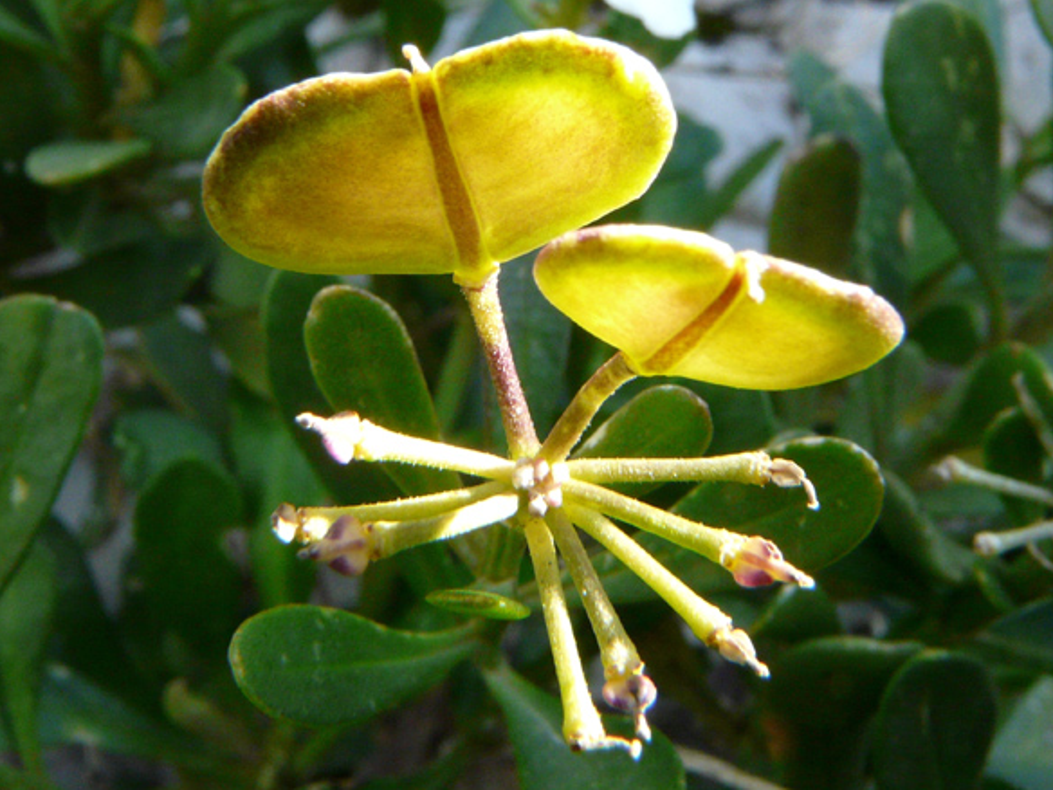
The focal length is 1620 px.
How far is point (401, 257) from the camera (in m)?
0.054
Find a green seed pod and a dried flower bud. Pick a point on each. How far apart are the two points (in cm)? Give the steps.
Green seed pod: at (442, 157), depth ≈ 5.1 cm
Dried flower bud: at (761, 565), depth ≈ 5.1 cm
Offset in the image plane ≈ 1.6 cm
Depth offset = 5.1 - 5.1 = 0.0 cm
Total distance = √(offset in the image plane² + depth offset²) = √(1.6² + 0.0²) = 1.6 cm
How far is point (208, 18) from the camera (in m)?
0.090
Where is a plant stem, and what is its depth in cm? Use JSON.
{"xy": [563, 641], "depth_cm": 5.1}
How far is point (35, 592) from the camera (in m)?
0.082
